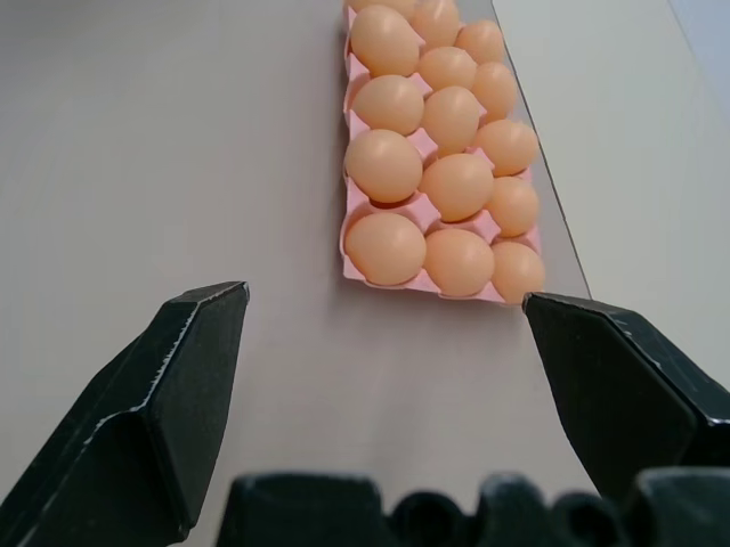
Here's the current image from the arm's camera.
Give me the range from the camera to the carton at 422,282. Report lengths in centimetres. approximately 24.2 cm
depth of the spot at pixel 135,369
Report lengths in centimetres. approximately 6.1 cm
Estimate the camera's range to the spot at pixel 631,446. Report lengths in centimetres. approximately 6.8 cm
